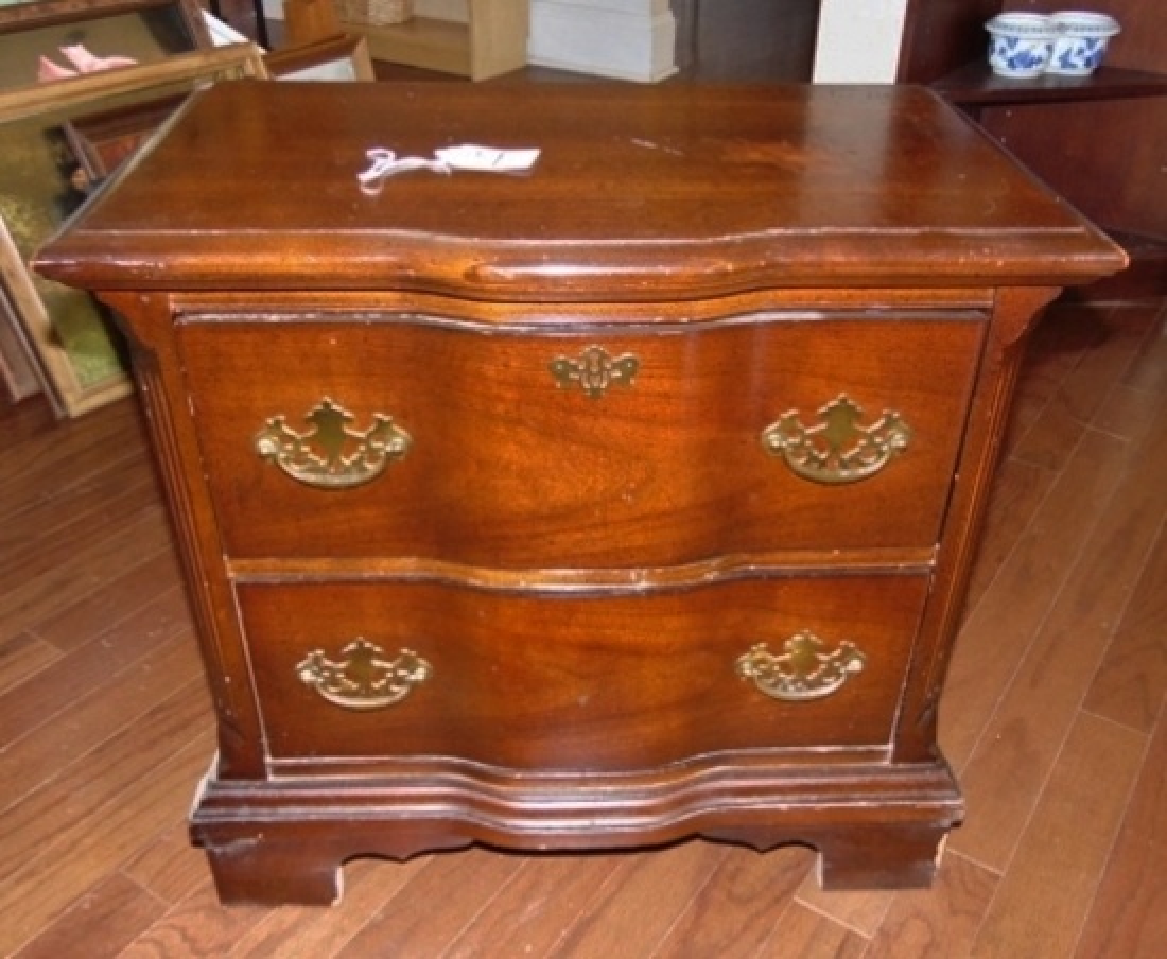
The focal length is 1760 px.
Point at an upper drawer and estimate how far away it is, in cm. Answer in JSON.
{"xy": [580, 433], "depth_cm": 119.1}
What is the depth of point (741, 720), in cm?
136.0
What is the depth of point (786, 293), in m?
1.157
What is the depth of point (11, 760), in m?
1.578
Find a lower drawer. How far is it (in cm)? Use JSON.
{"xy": [582, 671], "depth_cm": 130.9}
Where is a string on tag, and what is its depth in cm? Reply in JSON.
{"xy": [444, 164], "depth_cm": 123.6}
